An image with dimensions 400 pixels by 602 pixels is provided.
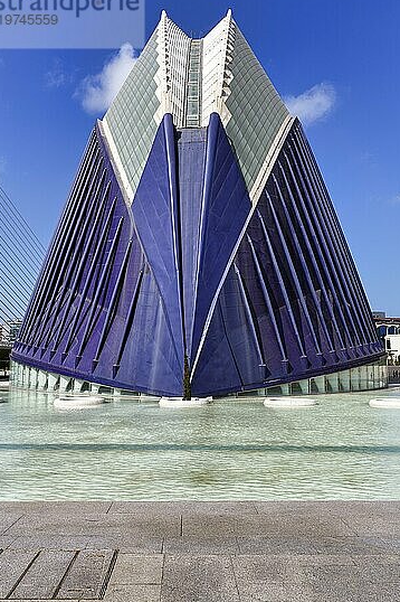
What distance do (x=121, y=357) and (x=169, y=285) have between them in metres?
4.32

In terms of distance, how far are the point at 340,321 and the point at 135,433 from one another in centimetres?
2278

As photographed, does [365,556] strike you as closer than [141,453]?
Yes

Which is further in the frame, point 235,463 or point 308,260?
point 308,260

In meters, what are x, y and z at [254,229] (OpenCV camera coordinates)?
(2.97, -3.89, 34.38)

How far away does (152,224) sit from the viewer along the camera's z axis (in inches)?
1345

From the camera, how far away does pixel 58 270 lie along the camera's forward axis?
40.5 meters

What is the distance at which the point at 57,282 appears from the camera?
131 feet

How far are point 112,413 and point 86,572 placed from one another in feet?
57.8

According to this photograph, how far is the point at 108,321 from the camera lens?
109ft

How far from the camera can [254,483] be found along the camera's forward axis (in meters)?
10.1

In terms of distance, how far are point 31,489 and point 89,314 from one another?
25.2 metres

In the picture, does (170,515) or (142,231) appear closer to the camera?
(170,515)

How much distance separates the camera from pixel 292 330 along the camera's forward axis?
1295 inches

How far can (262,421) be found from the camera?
2010cm

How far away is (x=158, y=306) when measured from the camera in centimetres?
3114

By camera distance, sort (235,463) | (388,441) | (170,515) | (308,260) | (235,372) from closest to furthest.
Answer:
(170,515), (235,463), (388,441), (235,372), (308,260)

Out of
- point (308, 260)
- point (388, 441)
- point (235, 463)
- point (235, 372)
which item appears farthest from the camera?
point (308, 260)

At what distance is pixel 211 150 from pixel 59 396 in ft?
52.6

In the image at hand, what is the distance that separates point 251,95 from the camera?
138ft

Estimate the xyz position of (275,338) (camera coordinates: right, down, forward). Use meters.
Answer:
(3.84, 1.90, 31.87)

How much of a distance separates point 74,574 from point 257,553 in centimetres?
176

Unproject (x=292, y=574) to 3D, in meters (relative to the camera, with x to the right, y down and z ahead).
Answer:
(0.80, 2.38, 5.46)
